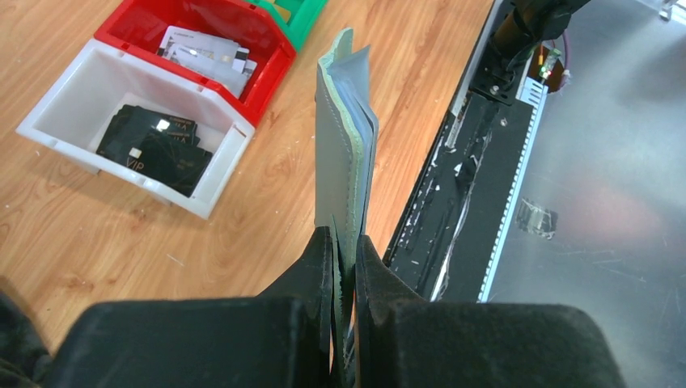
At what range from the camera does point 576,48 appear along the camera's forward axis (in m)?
0.58

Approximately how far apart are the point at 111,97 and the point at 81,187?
109mm

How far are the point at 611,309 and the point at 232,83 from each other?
1.870 feet

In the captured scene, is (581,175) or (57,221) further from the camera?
(581,175)

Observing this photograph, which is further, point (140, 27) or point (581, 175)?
point (581, 175)

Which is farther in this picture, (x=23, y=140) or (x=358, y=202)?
(x=23, y=140)

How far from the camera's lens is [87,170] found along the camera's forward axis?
1.284 feet

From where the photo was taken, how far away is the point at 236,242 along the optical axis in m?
0.40

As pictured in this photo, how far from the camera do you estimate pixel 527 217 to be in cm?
47.1

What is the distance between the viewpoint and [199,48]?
440 mm

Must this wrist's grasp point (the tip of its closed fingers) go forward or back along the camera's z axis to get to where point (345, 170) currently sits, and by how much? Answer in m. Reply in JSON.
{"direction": "back", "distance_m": 0.044}

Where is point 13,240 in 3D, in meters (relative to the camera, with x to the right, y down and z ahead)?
(-0.352, 0.045, 0.362)

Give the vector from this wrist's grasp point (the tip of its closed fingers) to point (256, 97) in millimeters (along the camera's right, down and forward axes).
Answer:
(-108, -136, 258)

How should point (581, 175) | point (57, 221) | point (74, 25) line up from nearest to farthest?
point (57, 221) < point (74, 25) < point (581, 175)

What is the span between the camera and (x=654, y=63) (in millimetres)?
600

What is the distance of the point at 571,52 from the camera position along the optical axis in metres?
0.57

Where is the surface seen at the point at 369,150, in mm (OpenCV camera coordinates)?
(6, -14, 104)

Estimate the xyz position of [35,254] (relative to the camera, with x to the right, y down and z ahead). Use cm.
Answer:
(-33.0, 6.0, 36.2)

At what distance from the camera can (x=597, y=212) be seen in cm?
49.4

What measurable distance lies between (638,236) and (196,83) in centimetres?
61.4

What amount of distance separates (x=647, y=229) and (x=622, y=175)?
84 mm

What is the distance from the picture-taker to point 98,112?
0.39 meters

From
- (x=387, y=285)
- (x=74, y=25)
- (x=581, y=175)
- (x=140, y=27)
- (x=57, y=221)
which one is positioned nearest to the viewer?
(x=387, y=285)

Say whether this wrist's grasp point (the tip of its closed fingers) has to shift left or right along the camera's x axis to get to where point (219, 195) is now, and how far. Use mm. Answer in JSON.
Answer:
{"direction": "left", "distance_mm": 142}

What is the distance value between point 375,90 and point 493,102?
179mm

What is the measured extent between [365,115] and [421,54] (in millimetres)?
459

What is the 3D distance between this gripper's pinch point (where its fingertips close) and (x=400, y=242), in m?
0.29
